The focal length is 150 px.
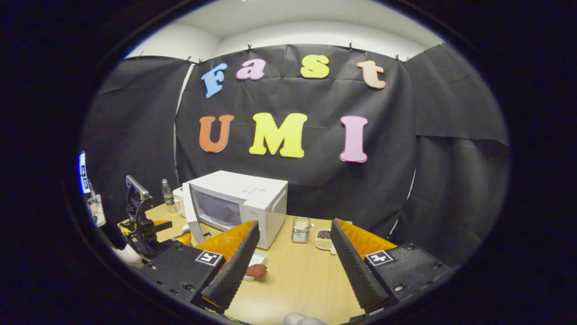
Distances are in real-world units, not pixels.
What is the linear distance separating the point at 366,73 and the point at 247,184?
3.458 ft

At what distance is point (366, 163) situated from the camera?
2.534 feet

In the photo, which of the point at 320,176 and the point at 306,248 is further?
the point at 320,176

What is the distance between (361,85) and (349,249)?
983 mm

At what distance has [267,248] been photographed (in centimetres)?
50.0

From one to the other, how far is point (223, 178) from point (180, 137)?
75.7cm

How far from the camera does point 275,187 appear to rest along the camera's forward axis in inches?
24.96

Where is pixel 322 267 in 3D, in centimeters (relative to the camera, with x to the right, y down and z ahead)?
(12.5, 43.7, 40.6)

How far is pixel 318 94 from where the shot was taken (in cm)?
78.7

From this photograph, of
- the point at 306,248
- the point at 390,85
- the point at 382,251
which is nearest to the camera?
the point at 382,251

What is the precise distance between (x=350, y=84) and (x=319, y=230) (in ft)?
3.25

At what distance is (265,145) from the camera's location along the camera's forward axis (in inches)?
36.06

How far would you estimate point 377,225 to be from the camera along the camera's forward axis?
0.81 metres

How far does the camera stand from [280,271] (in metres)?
0.39

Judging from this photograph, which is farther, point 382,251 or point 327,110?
point 327,110

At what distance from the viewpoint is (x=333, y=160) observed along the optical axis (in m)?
0.82

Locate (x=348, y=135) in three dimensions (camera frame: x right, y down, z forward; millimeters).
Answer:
(337, -206, 774)

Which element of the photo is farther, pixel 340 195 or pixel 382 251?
pixel 340 195

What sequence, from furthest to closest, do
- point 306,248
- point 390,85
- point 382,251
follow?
point 390,85
point 306,248
point 382,251

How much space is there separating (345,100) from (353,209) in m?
0.78

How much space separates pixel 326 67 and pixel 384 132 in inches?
23.83

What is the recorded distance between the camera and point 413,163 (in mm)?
680

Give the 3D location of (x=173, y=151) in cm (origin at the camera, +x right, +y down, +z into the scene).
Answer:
(-97.9, -14.3, 90.3)
